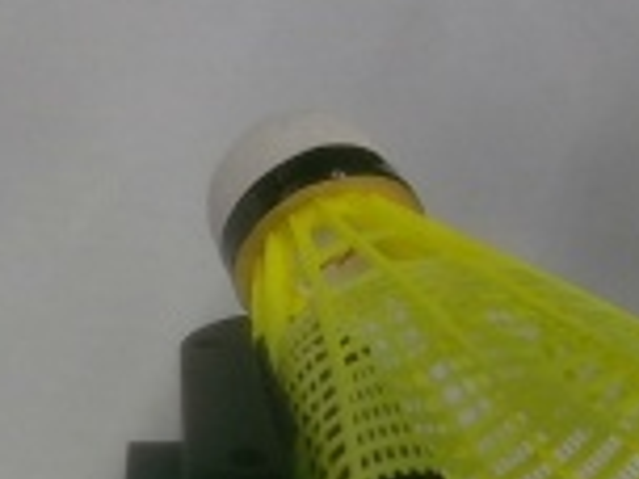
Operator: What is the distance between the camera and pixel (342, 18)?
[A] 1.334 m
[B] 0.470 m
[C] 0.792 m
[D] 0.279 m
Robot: D
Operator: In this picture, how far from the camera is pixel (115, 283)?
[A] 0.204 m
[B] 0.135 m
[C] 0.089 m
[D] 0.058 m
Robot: A
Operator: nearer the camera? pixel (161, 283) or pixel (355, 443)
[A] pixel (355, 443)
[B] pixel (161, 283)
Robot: A
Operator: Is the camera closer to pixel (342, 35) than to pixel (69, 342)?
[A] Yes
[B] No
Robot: B
